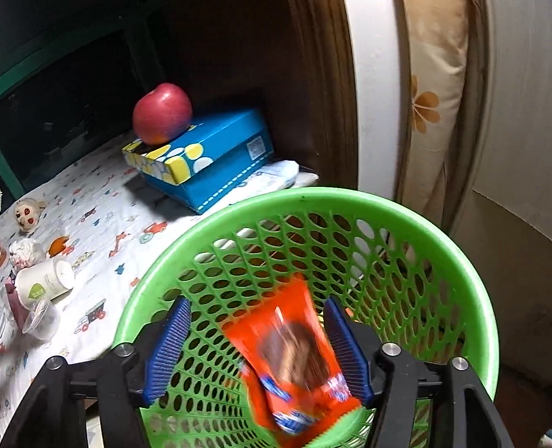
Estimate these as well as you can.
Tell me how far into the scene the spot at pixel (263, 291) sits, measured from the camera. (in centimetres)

It's about 29cm away.

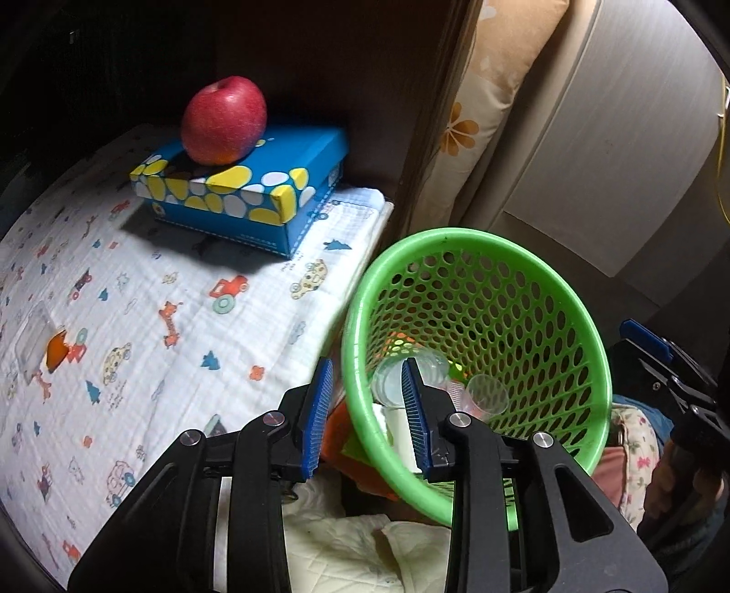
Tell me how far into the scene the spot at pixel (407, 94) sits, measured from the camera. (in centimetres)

It's about 24cm away.

